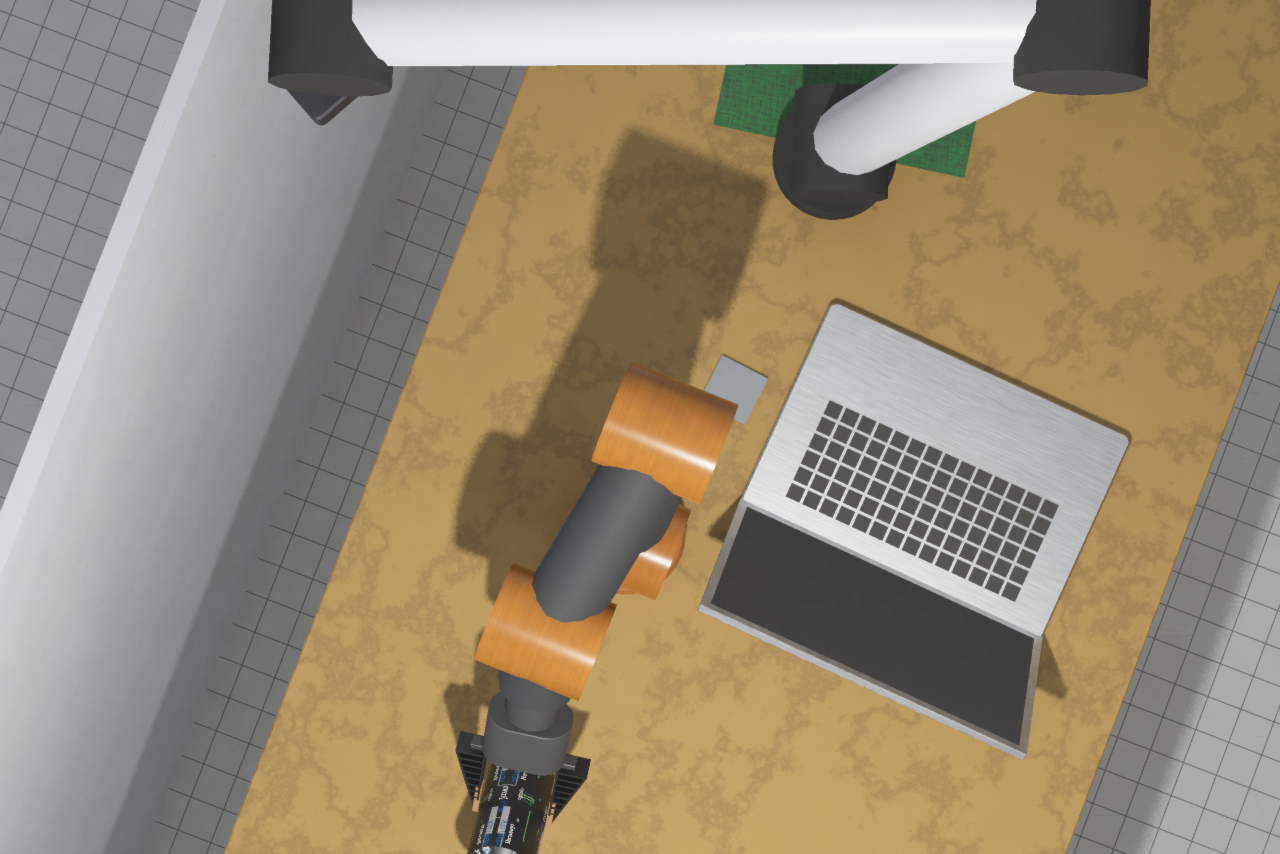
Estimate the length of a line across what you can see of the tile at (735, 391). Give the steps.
Actual size ≈ 5.3 cm
Endpoints: (710, 378), (755, 401)
Apparent size = √((755 − 710)² + (401 − 378)²) = 51 px
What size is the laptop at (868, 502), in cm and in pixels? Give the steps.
Actual size ≈ 34.6 cm
Endpoints: (761, 453), (1062, 592)
Apparent size = √((1062 − 761)² + (592 − 453)²) = 332 px
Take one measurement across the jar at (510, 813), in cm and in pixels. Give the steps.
Actual size ≈ 6.7 cm
Endpoints: (479, 806), (545, 821)
Apparent size = √((545 − 479)² + (821 − 806)²) = 68 px
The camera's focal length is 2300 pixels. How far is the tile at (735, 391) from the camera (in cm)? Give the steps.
Depth = focal length × actual size / apparent size = 2300 × 5.3 / 51 = 239.0 cm
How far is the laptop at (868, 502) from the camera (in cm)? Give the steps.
Depth = focal length × actual size / apparent size = 2300 × 34.6 / 332 = 239.7 cm
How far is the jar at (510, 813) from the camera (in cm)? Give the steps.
Depth = focal length × actual size / apparent size = 2300 × 6.7 / 68 = 226.6 cm
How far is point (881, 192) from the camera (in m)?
2.285
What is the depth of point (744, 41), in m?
1.699
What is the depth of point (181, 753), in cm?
331.4
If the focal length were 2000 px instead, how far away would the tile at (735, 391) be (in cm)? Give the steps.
Depth = focal length × actual size / apparent size = 2000 × 5.3 / 51 = 207.8 cm
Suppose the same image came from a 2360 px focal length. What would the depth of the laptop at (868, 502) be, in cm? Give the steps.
Depth = focal length × actual size / apparent size = 2360 × 34.6 / 332 = 246.0 cm
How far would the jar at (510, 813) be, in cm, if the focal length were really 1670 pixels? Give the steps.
Depth = focal length × actual size / apparent size = 1670 × 6.7 / 68 = 164.5 cm
